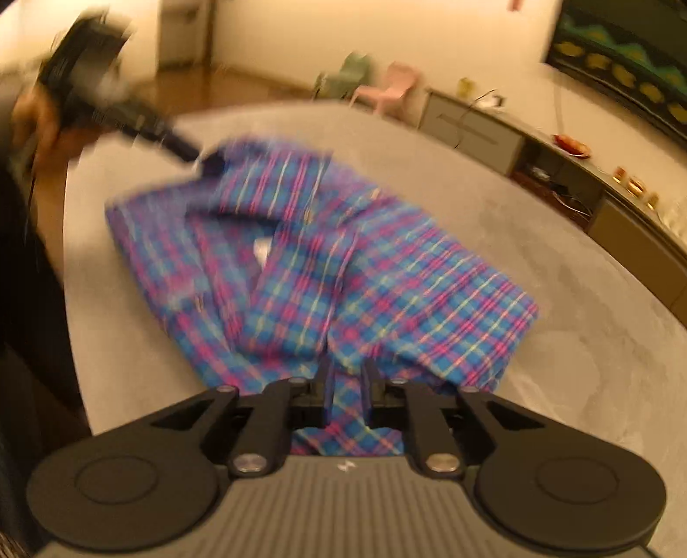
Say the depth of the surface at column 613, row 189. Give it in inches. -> About 41.0 in
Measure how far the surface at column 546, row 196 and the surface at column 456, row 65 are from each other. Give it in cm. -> About 102.8 cm
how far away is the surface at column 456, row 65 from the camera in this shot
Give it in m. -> About 1.634 m
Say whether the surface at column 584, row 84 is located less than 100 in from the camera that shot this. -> Yep
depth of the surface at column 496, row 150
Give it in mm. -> About 1405 mm
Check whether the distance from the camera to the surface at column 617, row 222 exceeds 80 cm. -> Yep
